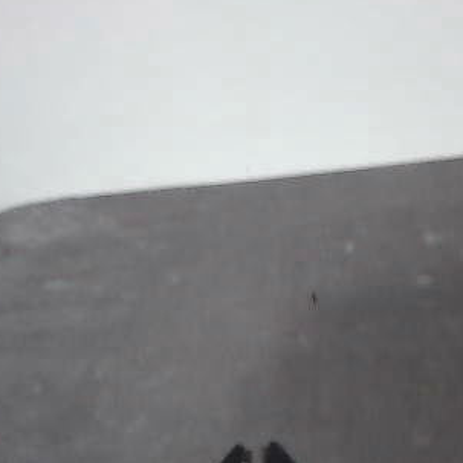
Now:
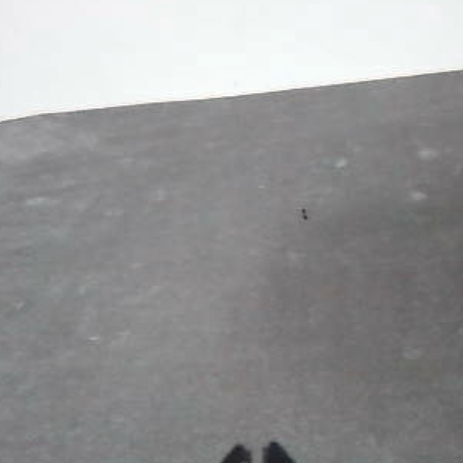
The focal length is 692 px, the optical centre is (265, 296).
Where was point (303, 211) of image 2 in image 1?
[313, 295]
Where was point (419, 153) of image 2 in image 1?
[424, 238]
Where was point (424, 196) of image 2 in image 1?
[429, 281]
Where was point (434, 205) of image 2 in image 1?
[440, 290]
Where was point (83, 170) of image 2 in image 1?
[100, 253]
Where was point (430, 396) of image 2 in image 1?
out of view
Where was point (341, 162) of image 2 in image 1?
[349, 247]
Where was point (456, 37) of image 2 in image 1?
[457, 126]
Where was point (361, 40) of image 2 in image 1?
[366, 129]
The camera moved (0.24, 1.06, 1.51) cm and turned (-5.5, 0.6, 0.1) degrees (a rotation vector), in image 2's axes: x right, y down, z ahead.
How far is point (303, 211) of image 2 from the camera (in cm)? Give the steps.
In image 1: (313, 295)
Lens distortion: small
Corrected for the turn = (313, 295) rotated by (5.5, -0.6, -0.1) degrees = (306, 228)
Disparity in y = 228 − 211 = 17 px
Pixels from centre = 228 − 296 = -68 px
Depth = (focal length × move down − pixels from centre × move ahead) ÷ disparity = (692 × 1.06 − (-68) × 1.51) ÷ 17 = (733.52 − (-102.68)) ÷ 17 = 836.2 ÷ 17 = 49.2 cm
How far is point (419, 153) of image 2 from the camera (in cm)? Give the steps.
In image 1: (424, 238)
Lens distortion: small
Corrected for the turn = (424, 238) rotated by (5.5, -0.6, -0.1) degrees = (418, 170)
Disparity in y = 170 − 153 = 17 px
Pixels from centre = 170 − 296 = -126 px
Depth = (focal length × move down − pixels from centre × move ahead) ÷ disparity = (692 × 1.06 − (-126) × 1.51) ÷ 17 = (733.52 − (-190.26)) ÷ 17 = 923.78 ÷ 17 = 54.3 cm
